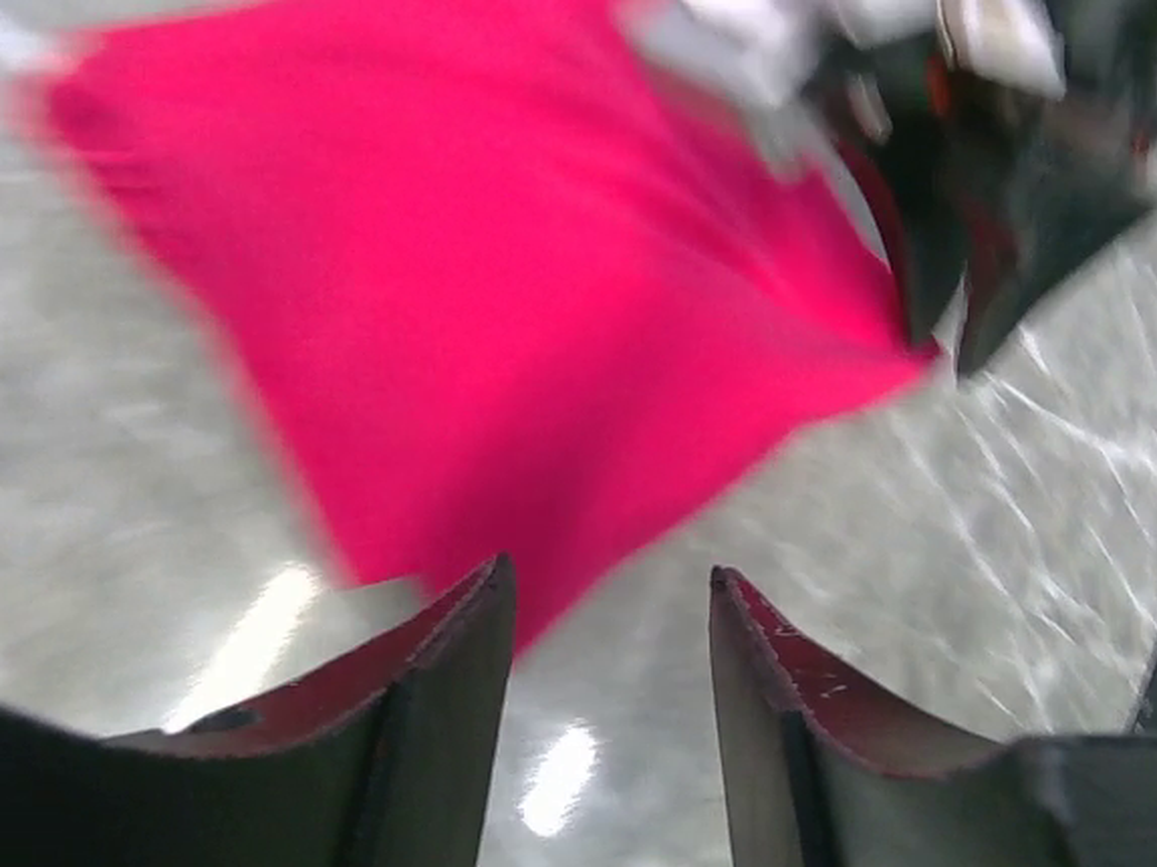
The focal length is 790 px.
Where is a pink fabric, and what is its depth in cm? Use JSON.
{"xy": [521, 307], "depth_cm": 25.6}
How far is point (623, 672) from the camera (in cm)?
26.8
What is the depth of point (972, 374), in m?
0.267
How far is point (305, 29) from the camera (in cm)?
24.8
